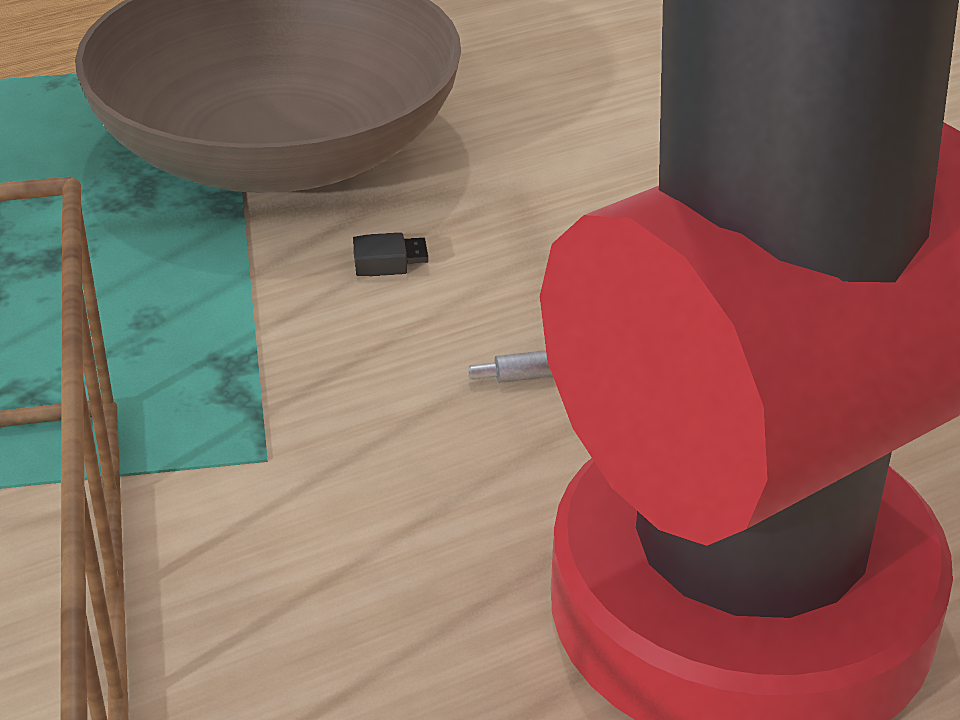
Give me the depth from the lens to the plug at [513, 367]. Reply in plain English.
It's about 617 millimetres away.

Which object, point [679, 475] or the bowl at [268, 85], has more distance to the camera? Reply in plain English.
The bowl at [268, 85] is the farther one.

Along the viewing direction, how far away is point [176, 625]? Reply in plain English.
I'd say 527 millimetres.

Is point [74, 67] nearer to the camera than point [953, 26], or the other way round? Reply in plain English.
Point [953, 26] is nearer the lens.

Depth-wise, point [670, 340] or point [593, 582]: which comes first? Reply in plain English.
Point [670, 340] is nearer.

